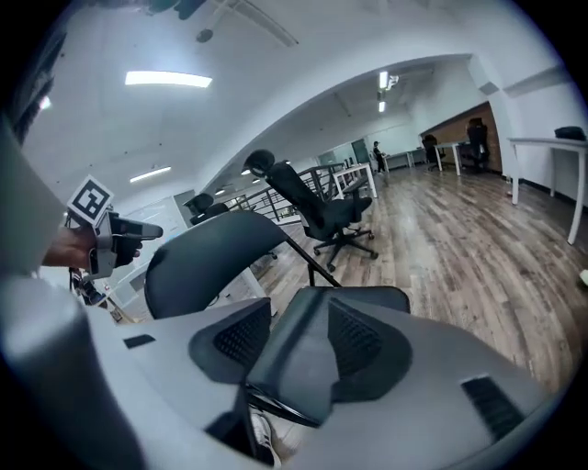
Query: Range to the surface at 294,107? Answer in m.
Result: 2.068 metres
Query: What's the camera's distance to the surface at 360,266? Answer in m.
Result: 1.060 metres
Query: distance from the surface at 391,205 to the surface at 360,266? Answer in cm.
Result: 153.4 centimetres
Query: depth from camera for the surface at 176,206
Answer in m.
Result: 4.125 metres
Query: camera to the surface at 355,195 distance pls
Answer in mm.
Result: 942 millimetres
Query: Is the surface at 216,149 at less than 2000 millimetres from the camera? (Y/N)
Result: N
